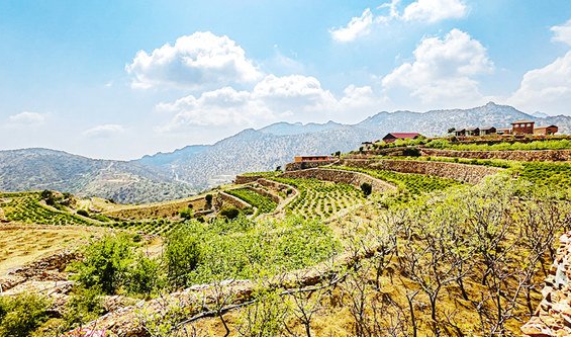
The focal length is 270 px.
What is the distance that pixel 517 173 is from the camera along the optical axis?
34.5 metres

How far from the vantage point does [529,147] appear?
48.3m

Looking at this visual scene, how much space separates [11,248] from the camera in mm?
27642

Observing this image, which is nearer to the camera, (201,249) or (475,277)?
(475,277)

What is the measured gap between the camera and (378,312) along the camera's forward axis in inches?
395

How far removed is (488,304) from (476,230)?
9.65 feet

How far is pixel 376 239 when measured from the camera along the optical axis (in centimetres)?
1337

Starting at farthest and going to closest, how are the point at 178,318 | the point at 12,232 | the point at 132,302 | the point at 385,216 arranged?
the point at 12,232, the point at 385,216, the point at 132,302, the point at 178,318

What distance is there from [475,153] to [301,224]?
5305 centimetres

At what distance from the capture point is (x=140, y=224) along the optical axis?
189 feet

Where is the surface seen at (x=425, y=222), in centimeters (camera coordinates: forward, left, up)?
(1379, -710, -273)

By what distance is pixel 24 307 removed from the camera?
10785mm

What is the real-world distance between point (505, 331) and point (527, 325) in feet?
13.1

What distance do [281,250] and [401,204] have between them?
8.11 meters

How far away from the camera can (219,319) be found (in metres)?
9.35

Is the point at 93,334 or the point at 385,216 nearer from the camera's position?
the point at 93,334

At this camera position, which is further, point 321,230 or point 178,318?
point 321,230

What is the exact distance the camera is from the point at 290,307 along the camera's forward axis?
28.0ft

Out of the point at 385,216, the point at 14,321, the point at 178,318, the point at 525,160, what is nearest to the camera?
the point at 178,318

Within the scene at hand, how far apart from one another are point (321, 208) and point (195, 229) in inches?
1081

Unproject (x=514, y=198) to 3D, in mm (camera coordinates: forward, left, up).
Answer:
(19379, -16203, -2174)

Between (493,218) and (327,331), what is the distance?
425 inches

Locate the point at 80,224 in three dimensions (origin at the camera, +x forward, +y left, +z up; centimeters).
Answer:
(5447, 4189, -1144)
